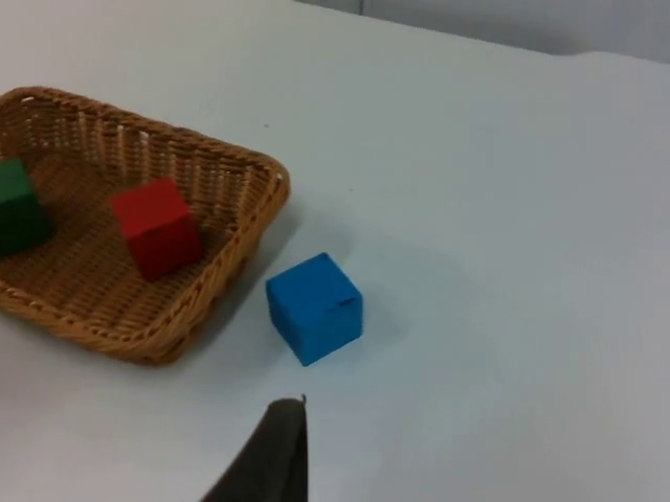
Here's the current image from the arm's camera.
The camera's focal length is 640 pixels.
If the blue cube at (315,302) should be pushed toward the green cube at (24,220), do the fingers go on its left or right side in the camera image?
right
Starting at the blue cube at (315,302) in the picture, which direction, left or right, leads horizontally to the red cube at (157,222)?
left
If a robot asked for the item further right, in the camera's view, chose wrongly, which did it take, the green cube at (24,220) or the red cube at (157,222)?
the green cube
